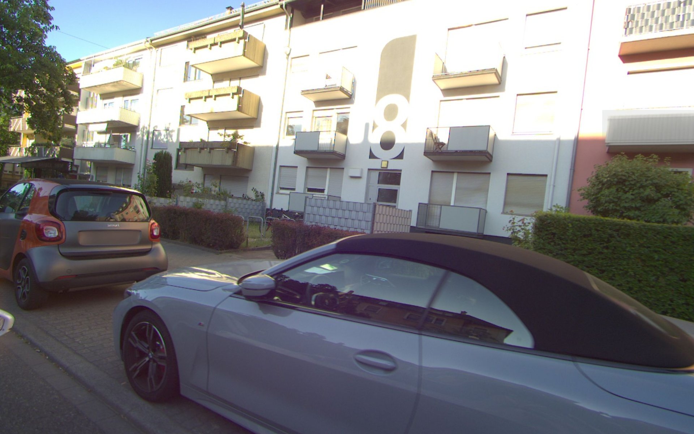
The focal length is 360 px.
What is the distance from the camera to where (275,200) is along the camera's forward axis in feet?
62.0

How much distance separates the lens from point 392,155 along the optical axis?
1534cm

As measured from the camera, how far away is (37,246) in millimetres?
4151

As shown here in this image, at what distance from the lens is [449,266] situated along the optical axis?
179cm

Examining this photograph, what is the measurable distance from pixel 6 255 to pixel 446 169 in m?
12.8

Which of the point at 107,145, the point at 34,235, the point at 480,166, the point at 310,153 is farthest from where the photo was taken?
the point at 107,145

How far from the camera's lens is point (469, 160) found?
1351 cm

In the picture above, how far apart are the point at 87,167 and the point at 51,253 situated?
32.6m

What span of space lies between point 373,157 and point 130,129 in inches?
824

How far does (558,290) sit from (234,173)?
2073 cm

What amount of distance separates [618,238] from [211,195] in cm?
1824

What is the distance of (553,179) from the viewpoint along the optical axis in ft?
39.4

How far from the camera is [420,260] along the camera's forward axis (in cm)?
188

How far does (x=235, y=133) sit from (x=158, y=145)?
390 inches

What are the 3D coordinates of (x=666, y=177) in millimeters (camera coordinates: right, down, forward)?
(7558, -1130, 8478)

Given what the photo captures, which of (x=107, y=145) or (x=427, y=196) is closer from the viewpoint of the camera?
(x=427, y=196)

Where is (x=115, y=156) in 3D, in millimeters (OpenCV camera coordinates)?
(-16429, -4743, 25102)

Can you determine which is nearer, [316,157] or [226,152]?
[316,157]

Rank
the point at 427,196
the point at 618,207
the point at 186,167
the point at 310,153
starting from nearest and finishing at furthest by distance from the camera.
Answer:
the point at 618,207 < the point at 427,196 < the point at 310,153 < the point at 186,167

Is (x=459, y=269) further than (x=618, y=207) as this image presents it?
No

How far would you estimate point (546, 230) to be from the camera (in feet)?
17.6

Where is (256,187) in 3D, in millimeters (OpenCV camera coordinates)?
(-5102, -2088, 19685)

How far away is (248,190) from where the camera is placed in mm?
19962
